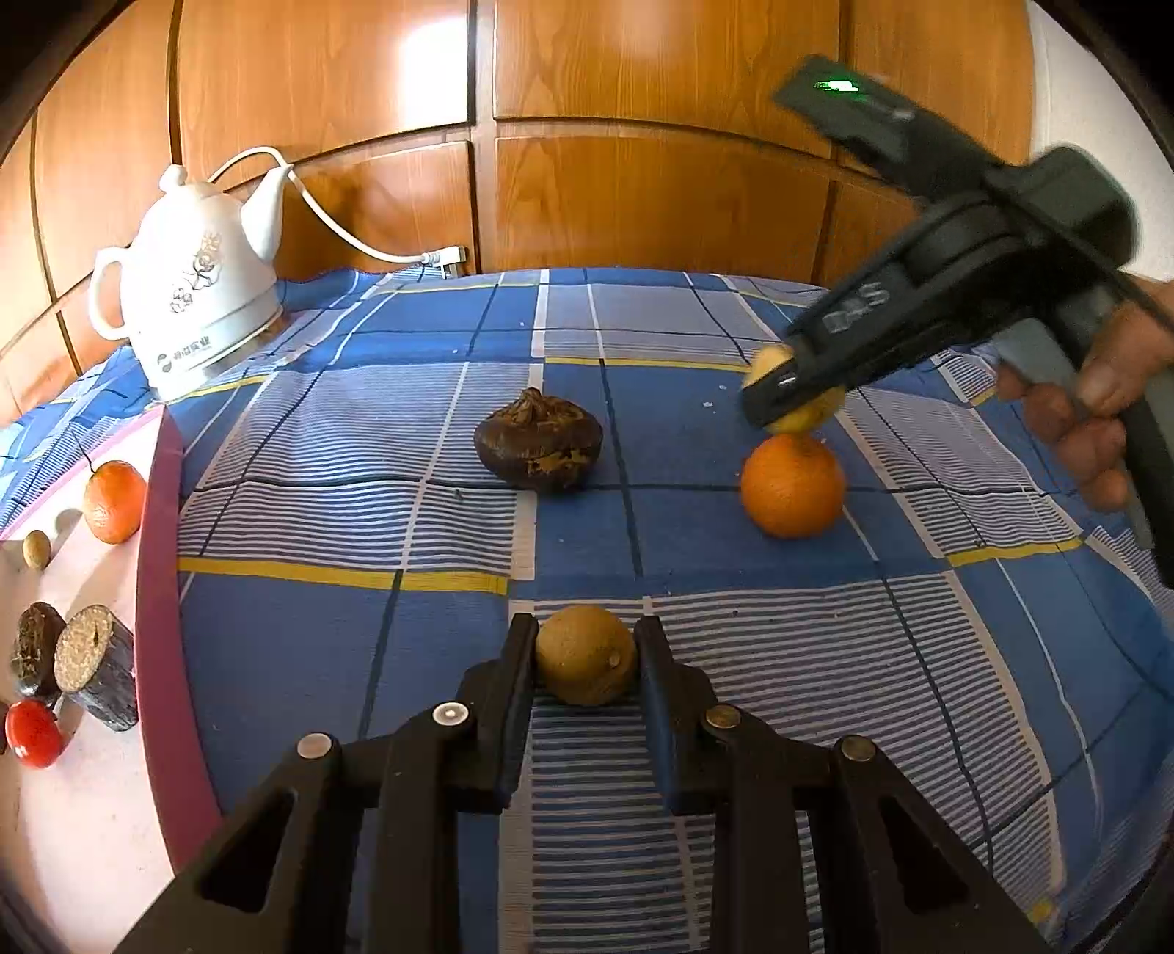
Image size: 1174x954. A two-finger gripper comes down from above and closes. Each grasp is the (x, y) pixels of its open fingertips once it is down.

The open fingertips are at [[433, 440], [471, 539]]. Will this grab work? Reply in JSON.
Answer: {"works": false, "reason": "misses"}

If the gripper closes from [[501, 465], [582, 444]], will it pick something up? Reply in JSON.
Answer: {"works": false, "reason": "too_narrow"}

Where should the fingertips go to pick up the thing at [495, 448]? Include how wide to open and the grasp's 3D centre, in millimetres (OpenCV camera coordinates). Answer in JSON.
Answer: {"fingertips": [[455, 481], [620, 432]], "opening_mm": 71, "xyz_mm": [-16, -22, 173]}

